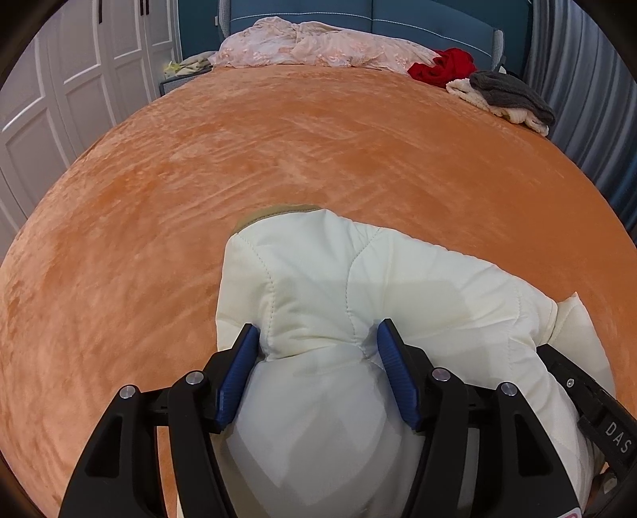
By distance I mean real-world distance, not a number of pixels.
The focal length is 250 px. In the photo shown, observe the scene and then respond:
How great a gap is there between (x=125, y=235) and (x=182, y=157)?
144 millimetres

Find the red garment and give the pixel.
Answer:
(442,68)

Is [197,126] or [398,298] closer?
[398,298]

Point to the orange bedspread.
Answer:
[279,140]

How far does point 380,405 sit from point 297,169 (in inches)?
9.10

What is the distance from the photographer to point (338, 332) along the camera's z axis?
111 millimetres

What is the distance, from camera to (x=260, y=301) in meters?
0.114

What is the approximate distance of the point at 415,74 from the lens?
2.644ft

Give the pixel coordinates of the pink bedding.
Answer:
(319, 48)

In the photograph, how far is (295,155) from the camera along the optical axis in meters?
0.265

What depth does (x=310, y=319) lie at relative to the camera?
4.35 inches

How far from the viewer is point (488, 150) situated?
35.0cm

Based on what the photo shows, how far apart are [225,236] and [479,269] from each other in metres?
0.184

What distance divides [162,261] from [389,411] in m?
0.182

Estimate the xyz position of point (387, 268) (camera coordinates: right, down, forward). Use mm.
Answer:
(37, 0, 132)

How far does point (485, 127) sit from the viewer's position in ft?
1.514

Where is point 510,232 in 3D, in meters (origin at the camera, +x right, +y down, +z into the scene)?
(0.207, -0.039, 0.208)

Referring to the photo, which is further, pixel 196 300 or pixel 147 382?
pixel 196 300

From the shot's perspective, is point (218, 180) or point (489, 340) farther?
point (218, 180)

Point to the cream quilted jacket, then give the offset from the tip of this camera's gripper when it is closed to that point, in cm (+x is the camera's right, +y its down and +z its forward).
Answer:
[358, 279], offset (2.0, -2.9, -0.5)

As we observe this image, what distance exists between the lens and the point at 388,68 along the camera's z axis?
0.831 metres
